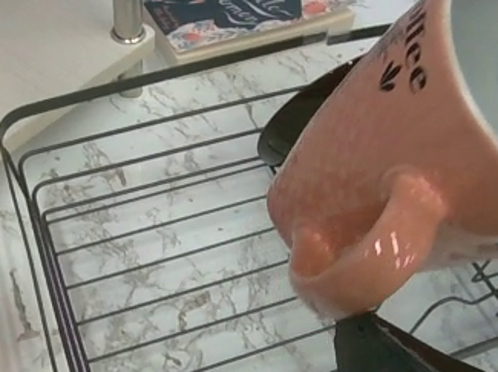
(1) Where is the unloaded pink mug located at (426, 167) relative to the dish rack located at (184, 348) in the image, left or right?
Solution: right
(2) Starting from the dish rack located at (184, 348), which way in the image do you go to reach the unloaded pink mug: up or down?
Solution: up
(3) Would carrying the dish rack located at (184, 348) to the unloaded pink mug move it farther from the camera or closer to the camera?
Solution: closer
